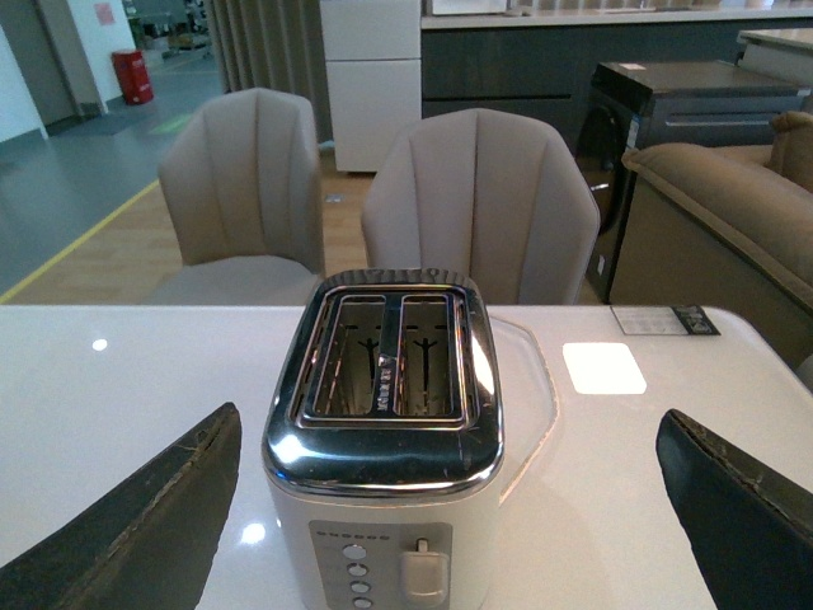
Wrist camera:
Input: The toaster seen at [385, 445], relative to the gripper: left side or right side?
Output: left
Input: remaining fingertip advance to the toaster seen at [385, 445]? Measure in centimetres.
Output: about 13.8 centimetres
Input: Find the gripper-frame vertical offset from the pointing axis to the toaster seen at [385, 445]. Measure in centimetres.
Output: down 14.4 centimetres
